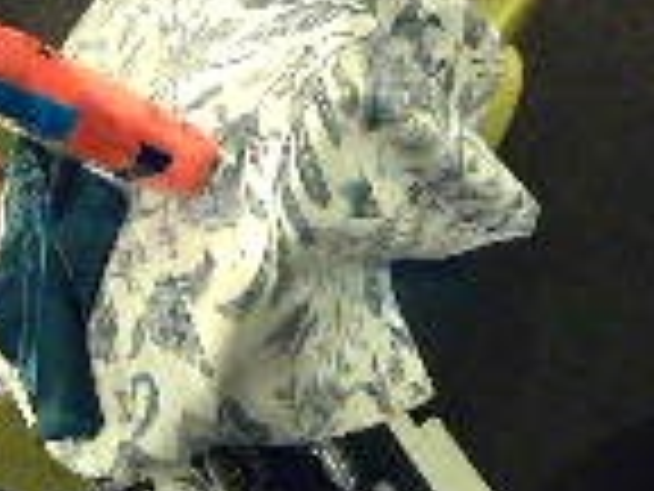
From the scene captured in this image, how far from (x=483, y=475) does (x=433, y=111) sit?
0.98 m

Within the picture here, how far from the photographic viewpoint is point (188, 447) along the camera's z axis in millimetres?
231

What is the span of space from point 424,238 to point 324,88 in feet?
0.91

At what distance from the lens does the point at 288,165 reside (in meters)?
0.20

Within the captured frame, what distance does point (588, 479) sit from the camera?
2.143ft

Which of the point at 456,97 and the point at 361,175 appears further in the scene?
the point at 456,97

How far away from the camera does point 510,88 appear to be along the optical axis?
792 mm

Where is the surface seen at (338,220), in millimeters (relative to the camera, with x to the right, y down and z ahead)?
(8, -17, 235)

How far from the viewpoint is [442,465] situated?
2.145 feet

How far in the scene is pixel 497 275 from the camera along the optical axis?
2.804ft

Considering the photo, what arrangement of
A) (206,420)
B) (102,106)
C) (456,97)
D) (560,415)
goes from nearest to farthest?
(102,106) < (206,420) < (456,97) < (560,415)

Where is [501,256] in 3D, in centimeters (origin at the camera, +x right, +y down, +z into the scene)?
(47.2, 4.1, 85.5)

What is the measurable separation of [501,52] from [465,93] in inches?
4.68

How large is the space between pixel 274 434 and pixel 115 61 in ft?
1.63

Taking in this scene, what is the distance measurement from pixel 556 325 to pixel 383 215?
29.77 inches

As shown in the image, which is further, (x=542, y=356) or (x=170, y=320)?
(x=542, y=356)

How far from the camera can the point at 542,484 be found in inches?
28.11

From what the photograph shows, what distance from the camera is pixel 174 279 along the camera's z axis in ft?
0.79

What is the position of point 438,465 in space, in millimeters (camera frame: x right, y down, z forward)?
(219, 479, 644)

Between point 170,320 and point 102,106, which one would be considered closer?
point 102,106

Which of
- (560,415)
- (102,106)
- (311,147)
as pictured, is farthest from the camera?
(560,415)

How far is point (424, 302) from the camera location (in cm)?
94.3

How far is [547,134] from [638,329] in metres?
0.60
